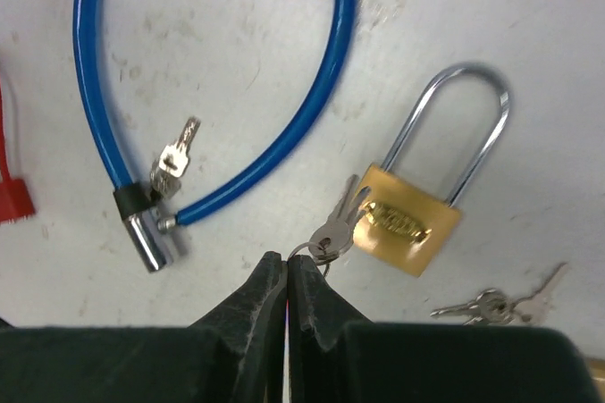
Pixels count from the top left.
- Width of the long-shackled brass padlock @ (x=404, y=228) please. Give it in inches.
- Approximately 1.9in
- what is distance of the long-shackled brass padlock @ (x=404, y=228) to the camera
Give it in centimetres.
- Approximately 21.7cm
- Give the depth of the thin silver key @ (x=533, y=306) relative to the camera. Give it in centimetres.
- Approximately 22.0cm
